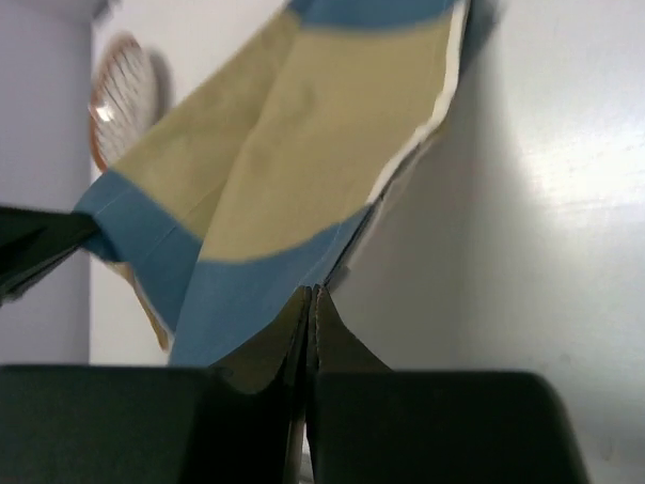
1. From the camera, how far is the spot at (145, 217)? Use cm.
approximately 33.3 centimetres
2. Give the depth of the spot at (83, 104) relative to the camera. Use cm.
approximately 84.3 centimetres
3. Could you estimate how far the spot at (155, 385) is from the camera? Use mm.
approximately 33 millimetres
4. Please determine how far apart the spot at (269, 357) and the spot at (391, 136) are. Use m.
approximately 0.242 metres
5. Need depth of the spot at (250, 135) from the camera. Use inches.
approximately 13.6 inches
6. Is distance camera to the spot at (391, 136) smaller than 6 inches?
no
